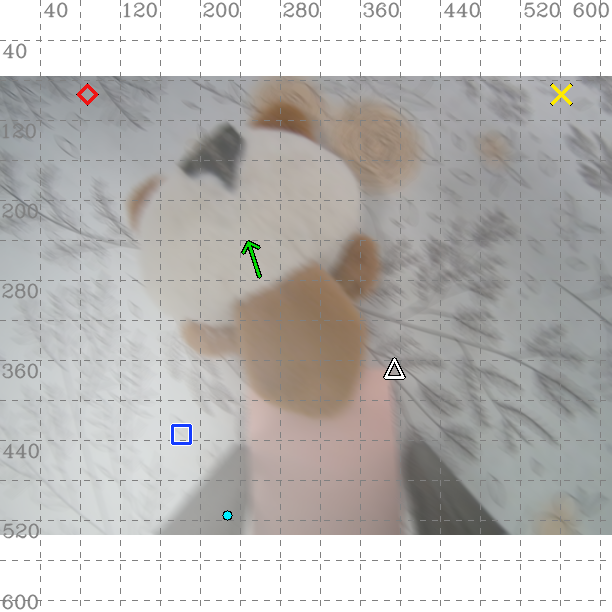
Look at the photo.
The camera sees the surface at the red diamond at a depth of 12.4cm.
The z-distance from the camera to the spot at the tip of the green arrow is 7.4cm.
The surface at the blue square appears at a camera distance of 10.3cm.
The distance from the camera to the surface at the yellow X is 10.5cm.
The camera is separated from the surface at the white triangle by 9.8cm.
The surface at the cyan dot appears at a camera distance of 7.4cm.
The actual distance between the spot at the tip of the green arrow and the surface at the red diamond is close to 11.9cm.
